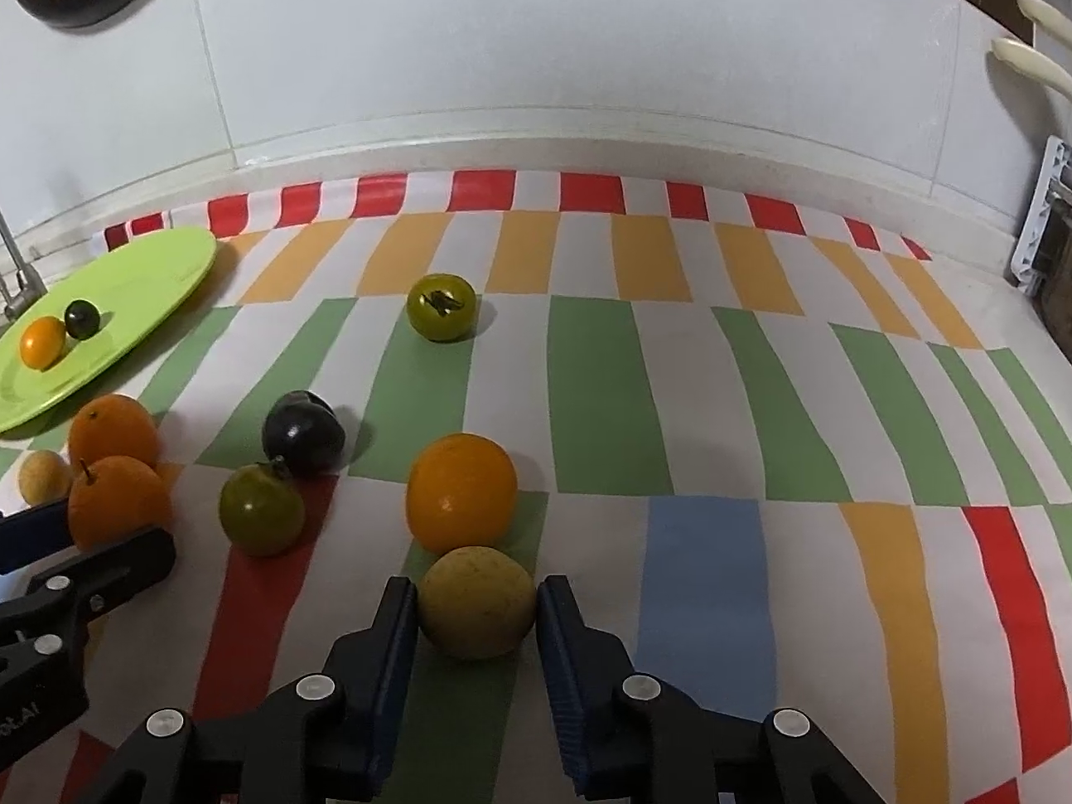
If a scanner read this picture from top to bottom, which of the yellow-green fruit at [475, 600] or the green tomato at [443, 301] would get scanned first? The green tomato.
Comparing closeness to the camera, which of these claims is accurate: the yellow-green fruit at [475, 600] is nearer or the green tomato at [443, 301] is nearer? The yellow-green fruit is nearer.
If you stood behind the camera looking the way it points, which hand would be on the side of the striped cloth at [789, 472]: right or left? Right.
